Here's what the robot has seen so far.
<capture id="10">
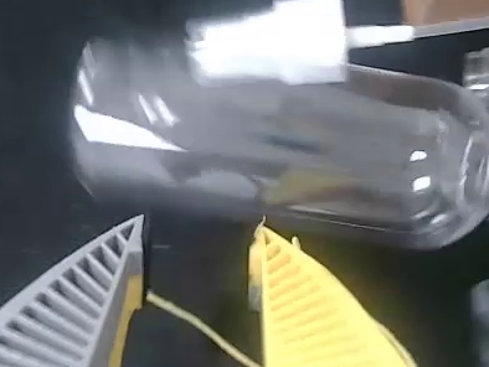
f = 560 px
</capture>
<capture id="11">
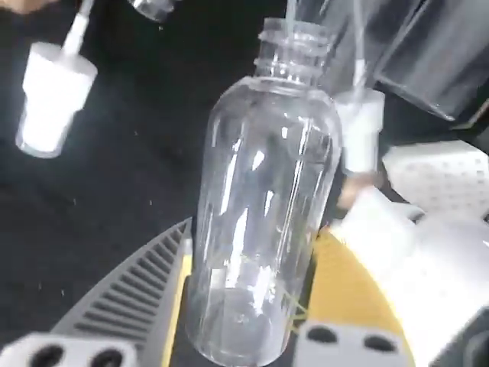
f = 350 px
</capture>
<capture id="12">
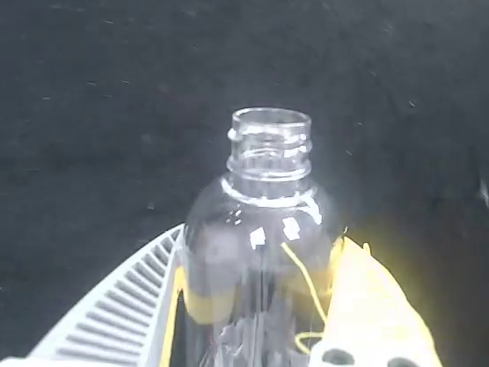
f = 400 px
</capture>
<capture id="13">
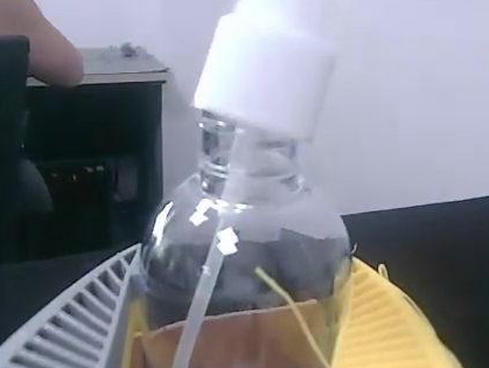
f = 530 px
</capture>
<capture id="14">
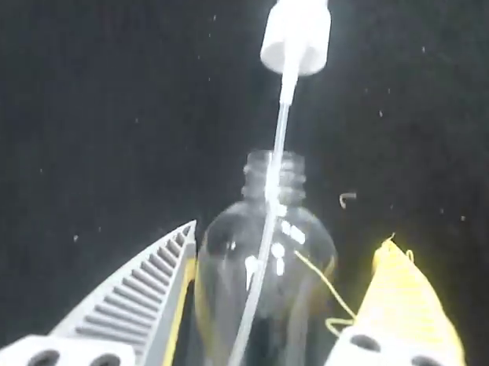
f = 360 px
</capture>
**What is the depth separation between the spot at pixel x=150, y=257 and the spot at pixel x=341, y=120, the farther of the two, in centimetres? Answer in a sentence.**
Depth difference is 2.6 centimeters.

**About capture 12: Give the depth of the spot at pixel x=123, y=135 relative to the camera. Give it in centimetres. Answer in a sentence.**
The spot at pixel x=123, y=135 sits about 19.5 centimeters away.

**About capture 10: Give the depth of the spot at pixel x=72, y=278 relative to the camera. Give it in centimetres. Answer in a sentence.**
That's 10.8 centimeters.

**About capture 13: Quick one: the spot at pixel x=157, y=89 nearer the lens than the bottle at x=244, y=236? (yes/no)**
no

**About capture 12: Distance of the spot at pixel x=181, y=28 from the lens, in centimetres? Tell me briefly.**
About 20.8 centimeters from the camera.

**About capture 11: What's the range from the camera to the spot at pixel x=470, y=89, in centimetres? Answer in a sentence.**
The depth is 19.4 centimeters.

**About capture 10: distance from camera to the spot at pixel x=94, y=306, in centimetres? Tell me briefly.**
Estimated at 10.0 centimeters.

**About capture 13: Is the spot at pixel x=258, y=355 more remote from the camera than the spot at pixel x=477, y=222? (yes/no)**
no

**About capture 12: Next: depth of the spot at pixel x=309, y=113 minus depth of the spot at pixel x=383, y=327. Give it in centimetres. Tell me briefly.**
Approximately 13.2 centimeters.

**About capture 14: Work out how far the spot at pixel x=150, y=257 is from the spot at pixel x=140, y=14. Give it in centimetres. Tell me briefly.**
Around 9.9 centimeters, point to point.

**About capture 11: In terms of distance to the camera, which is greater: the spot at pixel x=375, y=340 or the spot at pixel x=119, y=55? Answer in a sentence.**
The spot at pixel x=119, y=55 sits farther back.

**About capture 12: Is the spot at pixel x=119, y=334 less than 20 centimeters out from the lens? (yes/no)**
yes

